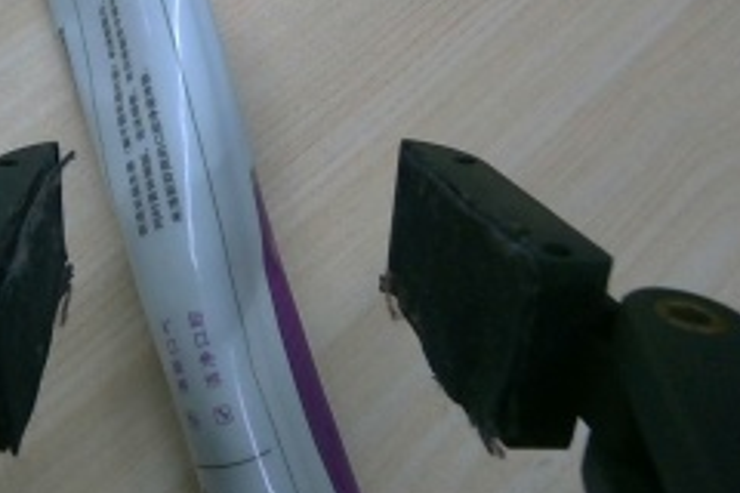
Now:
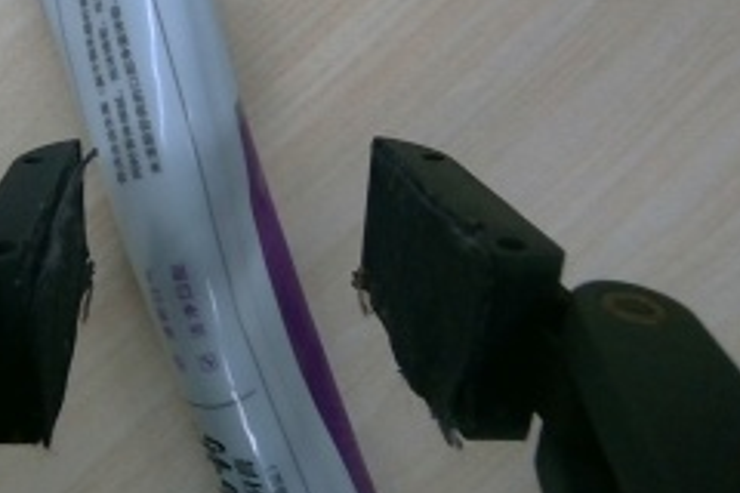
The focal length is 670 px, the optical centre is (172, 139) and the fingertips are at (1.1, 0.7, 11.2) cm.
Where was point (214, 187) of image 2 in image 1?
[229, 233]
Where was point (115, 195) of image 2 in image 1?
[134, 249]
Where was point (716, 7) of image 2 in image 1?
[684, 121]
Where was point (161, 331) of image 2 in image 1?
[175, 386]
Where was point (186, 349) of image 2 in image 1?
[201, 402]
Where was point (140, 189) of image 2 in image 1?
[160, 238]
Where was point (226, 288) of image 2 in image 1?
[242, 338]
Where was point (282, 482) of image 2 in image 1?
out of view
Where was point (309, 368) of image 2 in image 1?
[320, 433]
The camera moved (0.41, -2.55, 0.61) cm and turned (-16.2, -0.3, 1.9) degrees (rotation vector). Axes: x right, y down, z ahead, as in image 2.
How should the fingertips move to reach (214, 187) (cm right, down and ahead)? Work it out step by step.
In image 1: (229, 233)
Lens distortion: small
With the camera's turn undone = (229, 233) rotated by (16.2, 0.3, -1.9) degrees = (233, 40)
Disparity in y = 40 − 187 = -147 px
Pixels from centre = 40 − 139 = -99 px
Depth = (focal length × move down − pixels from centre × move ahead) / disparity = (670 × (-2.55) − (-99) × 0.61) / (-147) = (-1708.5 − (-60.39)) / (-147) = -1648.11 / (-147) = 11.2 cm
Right of the camera = (x − centre x) × depth / focal length = (214 − 172) × 11.2 / 670 = 0.7 cm
Down from the camera = (y − centre y) × depth / focal length = (187 − 139) × 11.2 / 670 = 0.8 cm
From the fingertips = (right, down, depth) − fingertips = (0.7, 0.8, 11.2) − (1.1, 0.7, 11.2) = (-0.4, 0.1, 0.0) cm
Between the fingers? yes
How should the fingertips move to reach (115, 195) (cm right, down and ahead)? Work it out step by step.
In image 1: (134, 249)
Lens distortion: small
With the camera's turn undone = (134, 249) rotated by (16.2, 0.3, -1.9) degrees = (138, 59)
Disparity in y = 59 − 195 = -136 px
Pixels from centre = 59 − 139 = -80 px
Depth = (focal length × move down − pixels from centre × move ahead) / disparity = (670 × (-2.55) − (-80) × 0.61) / (-136) = (-1708.5 − (-48.8)) / (-136) = -1659.7 / (-136) = 12.2 cm
Right of the camera = (x − centre x) × depth / focal length = (115 − 172) × 12.2 / 670 = -1.0 cm
Down from the camera = (y − centre y) × depth / focal length = (195 − 139) × 12.2 / 670 = 1.0 cm
From the fingertips = (right, down, depth) − fingertips = (-1.0, 1.0, 12.2) − (1.1, 0.7, 11.2) = (-2.1, 0.3, 1.0) cm
Between the fingers? maybe
